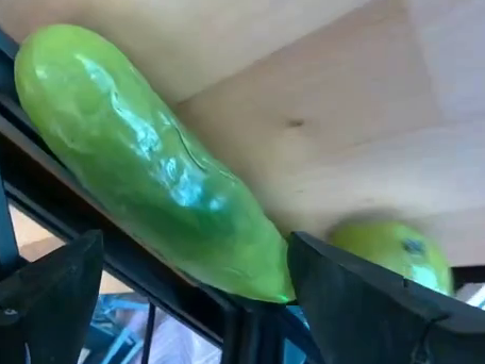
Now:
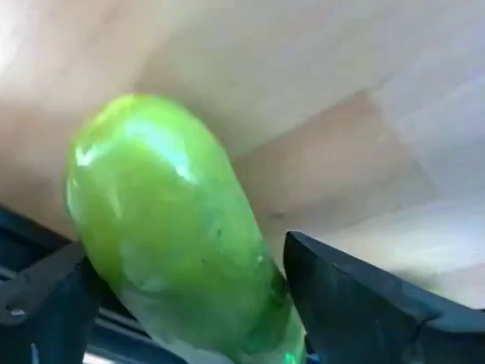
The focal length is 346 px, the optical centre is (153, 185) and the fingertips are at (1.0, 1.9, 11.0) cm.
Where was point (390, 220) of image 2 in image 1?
[397, 145]
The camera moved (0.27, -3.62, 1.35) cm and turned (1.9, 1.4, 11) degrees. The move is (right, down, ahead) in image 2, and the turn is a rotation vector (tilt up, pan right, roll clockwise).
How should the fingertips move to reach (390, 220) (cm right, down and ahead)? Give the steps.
Same point in image 1: (397, 145)
Lens distortion: small
Without the rotation = (397, 145) rotated by (-1.9, -1.4, -11) degrees = (373, 113)
Disparity in y = 113 - 220 = -107 px
Pixels from centre = 113 - 185 = -72 px
Depth = (focal length × move down - pixels from centre × move ahead) / disparity = (346 × (-3.62) - (-72) × 1.35) / (-107) = (-1252.52 - (-97.2)) / (-107) = -1155.32 / (-107) = 10.8 cm
Right of the camera ≈ 7.6 cm
Down from the camera ≈ 1.1 cm
From the fingertips = (right, down, depth) - fingertips = (7.6, 1.1, 10.8) - (1.0, 1.9, 11.0) = (6.6, -0.8, -0.2) cm
Is that point where the fingertips would close? no
